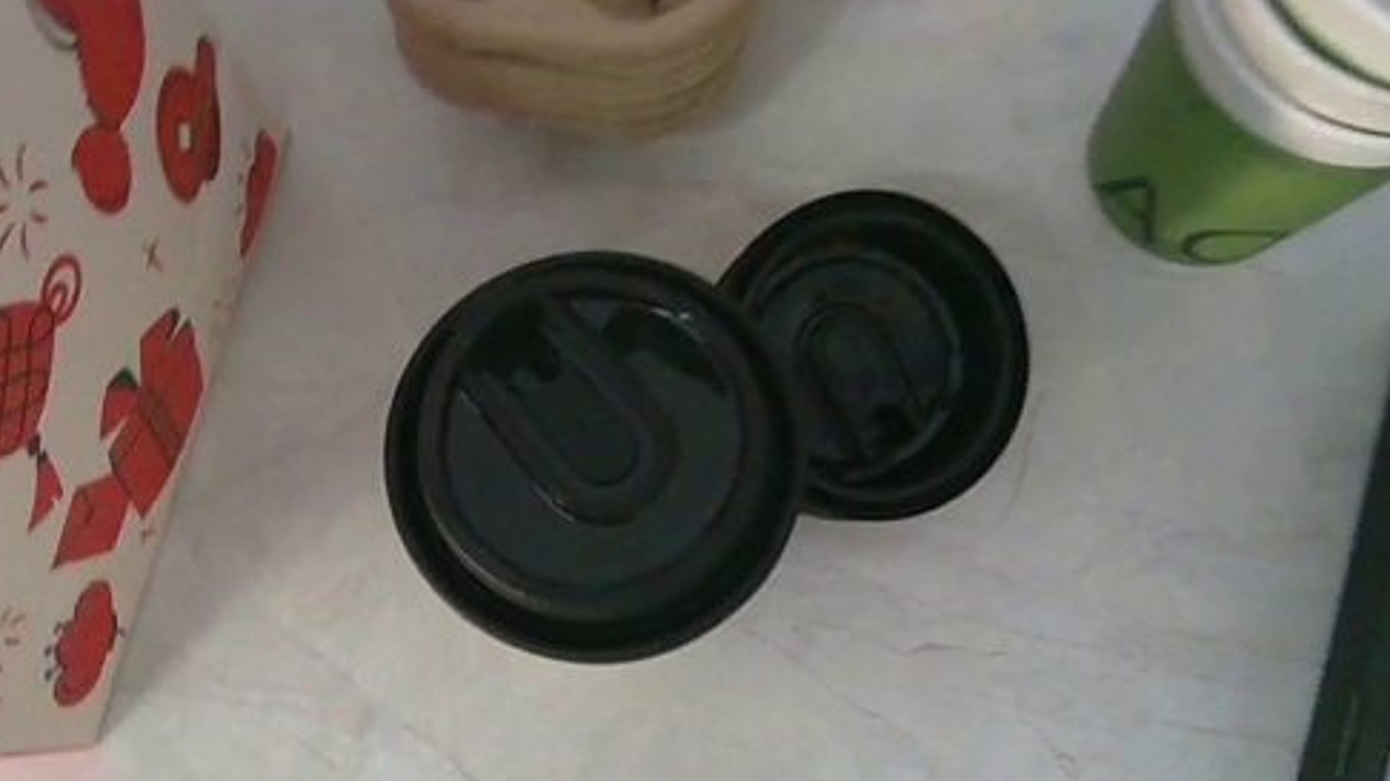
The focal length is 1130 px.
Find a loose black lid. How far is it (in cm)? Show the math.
Pixel: (879, 353)
Opposite edges: (834, 196), (947, 501)
Span in the image = √((947 - 834)² + (501 - 196)²) = 325 px
Physical span ≈ 8.9 cm
Distance = focal length · physical span / span in the image = 1130 · 8.9 / 325 = 30.9 cm
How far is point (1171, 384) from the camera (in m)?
0.345
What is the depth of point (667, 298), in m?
0.233
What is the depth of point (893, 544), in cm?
34.1
